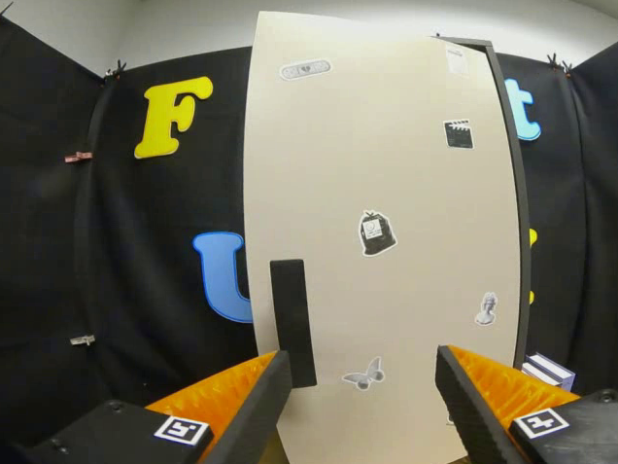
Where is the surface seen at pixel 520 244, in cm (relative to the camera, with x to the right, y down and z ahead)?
(26.1, 2.1, 33.4)

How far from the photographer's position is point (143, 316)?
79.2cm

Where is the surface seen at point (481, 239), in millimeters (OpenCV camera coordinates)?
(192, 12, 319)

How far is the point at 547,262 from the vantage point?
817mm

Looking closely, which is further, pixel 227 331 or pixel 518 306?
pixel 227 331

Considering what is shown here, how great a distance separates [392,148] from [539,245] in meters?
0.846

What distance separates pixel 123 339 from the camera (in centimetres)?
77.8

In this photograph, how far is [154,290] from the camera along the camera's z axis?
79.4cm

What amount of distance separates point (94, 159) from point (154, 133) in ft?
0.761

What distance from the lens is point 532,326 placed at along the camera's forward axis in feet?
2.713

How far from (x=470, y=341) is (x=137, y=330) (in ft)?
2.808

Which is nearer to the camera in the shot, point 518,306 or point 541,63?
point 518,306

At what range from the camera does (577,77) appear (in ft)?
2.383

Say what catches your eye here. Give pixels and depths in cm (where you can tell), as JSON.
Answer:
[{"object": "dark vertical handle", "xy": [292, 322]}, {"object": "white shoe", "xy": [547, 370], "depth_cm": 45.5}, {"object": "tall cream shoe cabinet", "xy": [382, 244]}]

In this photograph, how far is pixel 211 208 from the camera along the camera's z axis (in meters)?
0.810

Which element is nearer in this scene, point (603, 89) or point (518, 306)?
point (518, 306)

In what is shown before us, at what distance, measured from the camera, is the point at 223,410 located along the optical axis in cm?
9.6

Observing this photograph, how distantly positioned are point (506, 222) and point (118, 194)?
94.7 cm
